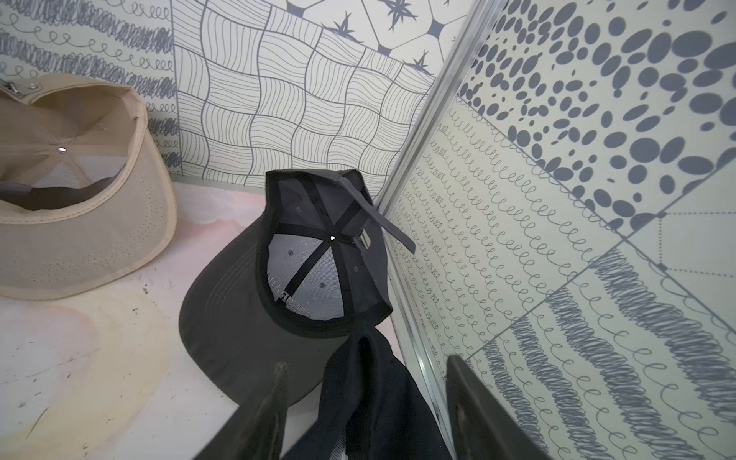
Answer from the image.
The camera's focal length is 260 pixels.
> Along the approach direction, how far is the beige cap past the fingertips? Reply in plain English.
It's 19.1 centimeters.
> Would you need to slide right to line up with the beige cap? Return a boolean.
false
